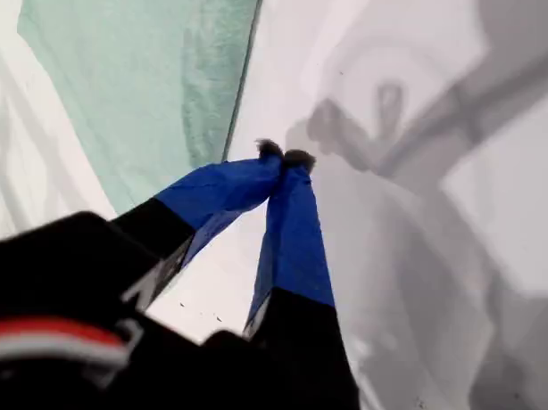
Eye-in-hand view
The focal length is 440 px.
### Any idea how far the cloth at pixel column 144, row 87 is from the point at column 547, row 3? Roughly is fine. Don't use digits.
Twenty-one centimetres

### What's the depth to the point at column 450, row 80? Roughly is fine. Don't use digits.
Sixteen centimetres

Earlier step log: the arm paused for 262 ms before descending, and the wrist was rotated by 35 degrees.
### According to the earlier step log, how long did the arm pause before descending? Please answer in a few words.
262 ms

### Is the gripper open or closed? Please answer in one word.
Closed

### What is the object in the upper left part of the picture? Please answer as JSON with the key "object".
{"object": "pale green cloth"}

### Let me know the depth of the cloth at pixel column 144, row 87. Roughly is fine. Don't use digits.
Twenty-seven centimetres

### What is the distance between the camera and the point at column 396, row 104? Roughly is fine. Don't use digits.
Seventeen centimetres

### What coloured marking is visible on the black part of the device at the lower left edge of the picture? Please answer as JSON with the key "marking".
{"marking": "red and white bands"}

